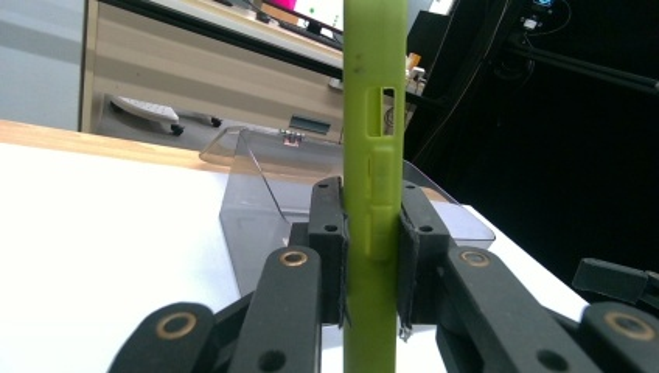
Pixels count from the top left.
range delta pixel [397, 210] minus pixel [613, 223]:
-98 centimeters
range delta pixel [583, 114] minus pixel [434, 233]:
110 centimeters
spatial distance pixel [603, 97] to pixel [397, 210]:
141 centimeters
